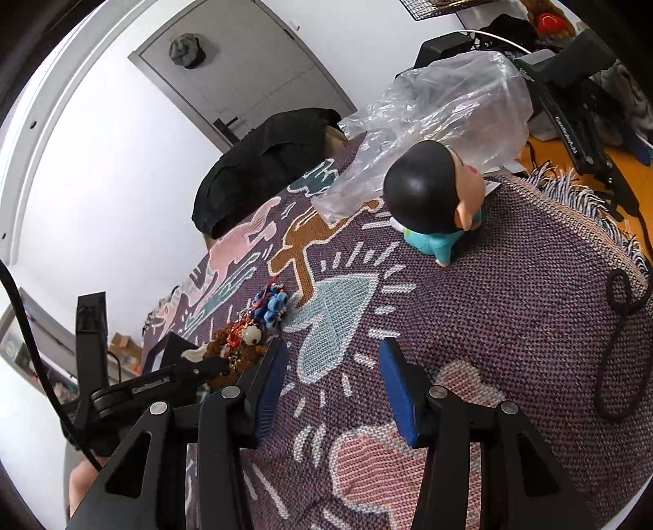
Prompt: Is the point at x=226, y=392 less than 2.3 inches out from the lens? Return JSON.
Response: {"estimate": false}

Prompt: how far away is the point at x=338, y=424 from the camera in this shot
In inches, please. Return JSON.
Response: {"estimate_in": 6}

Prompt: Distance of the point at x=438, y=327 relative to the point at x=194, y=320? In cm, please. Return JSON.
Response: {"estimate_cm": 42}

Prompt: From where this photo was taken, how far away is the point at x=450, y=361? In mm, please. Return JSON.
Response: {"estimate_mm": 131}

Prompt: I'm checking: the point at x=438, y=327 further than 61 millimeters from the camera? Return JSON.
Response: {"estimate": true}

